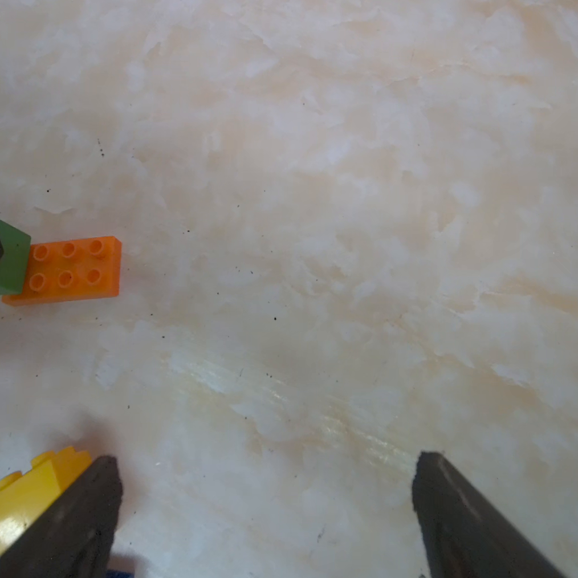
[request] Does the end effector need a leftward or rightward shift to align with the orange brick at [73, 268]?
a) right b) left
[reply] b)
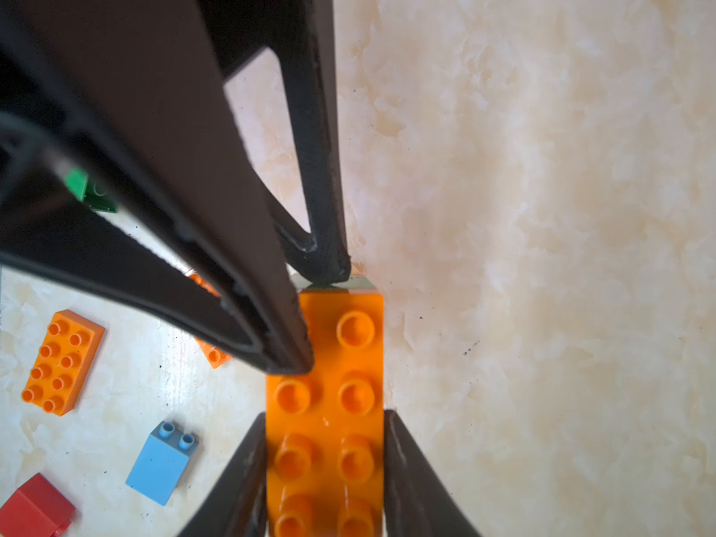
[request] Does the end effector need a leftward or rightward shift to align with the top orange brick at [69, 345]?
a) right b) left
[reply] b)
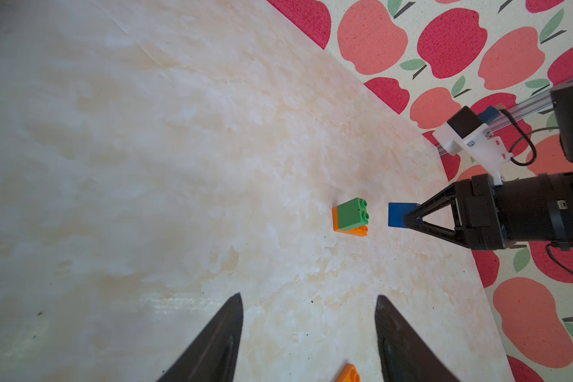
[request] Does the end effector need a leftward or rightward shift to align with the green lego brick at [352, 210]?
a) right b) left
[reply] a)
